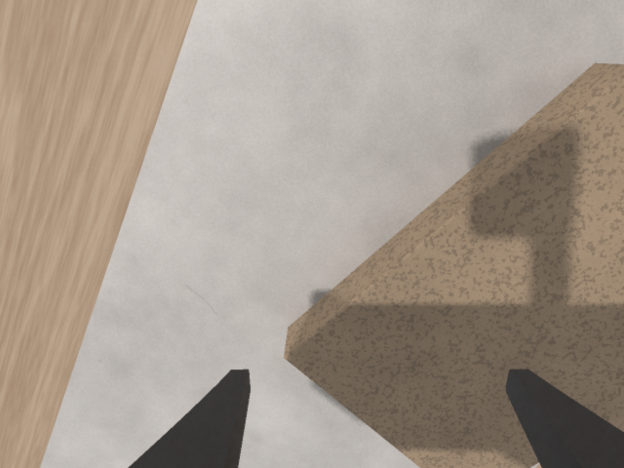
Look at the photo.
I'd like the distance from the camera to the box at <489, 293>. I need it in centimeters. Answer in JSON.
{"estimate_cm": 18.2}
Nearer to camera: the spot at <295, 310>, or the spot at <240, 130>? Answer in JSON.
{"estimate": "spot at <240, 130>"}
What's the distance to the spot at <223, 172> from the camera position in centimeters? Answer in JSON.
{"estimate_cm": 19.3}
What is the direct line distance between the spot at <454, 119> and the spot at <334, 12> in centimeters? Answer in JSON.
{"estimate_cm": 6.4}
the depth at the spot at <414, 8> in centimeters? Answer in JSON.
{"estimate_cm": 16.6}
